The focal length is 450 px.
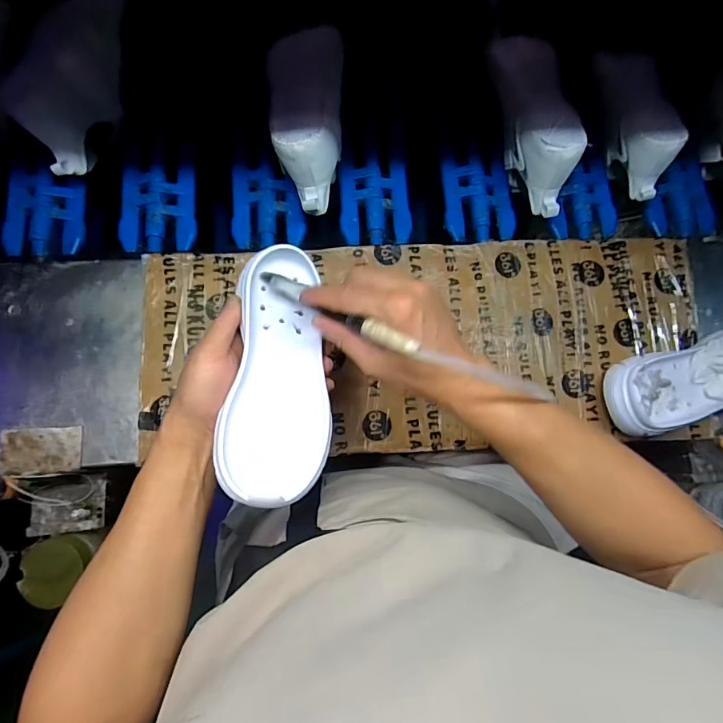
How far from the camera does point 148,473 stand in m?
0.36

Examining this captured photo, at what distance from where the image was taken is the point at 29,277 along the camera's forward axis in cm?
53.4

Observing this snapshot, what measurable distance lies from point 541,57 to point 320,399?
0.54m

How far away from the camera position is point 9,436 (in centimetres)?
48.9

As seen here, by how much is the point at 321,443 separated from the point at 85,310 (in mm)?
358

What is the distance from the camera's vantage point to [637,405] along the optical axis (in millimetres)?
481

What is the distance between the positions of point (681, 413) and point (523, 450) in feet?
0.93

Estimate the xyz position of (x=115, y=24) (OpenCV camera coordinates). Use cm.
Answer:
(-31.8, -43.6, 58.2)

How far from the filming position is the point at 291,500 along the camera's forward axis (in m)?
0.33

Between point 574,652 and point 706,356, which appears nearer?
point 574,652

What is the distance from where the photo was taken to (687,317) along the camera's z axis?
0.55 m

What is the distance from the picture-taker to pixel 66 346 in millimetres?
525

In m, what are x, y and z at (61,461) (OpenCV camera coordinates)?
(-0.324, 0.109, 0.486)

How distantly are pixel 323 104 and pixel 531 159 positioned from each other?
9.92 inches

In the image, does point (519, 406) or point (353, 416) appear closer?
point (519, 406)

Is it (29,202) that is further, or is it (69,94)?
(29,202)

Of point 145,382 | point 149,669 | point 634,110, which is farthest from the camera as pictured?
point 634,110

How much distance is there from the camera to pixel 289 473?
34.5 centimetres

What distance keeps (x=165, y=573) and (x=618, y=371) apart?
493mm

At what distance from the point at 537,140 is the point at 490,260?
143mm

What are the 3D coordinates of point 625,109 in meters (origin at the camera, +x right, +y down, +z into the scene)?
(0.334, -0.319, 0.568)

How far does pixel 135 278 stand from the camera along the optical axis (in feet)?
1.73

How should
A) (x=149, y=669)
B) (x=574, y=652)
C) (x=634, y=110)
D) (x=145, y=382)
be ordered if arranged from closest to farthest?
(x=574, y=652) < (x=149, y=669) < (x=145, y=382) < (x=634, y=110)
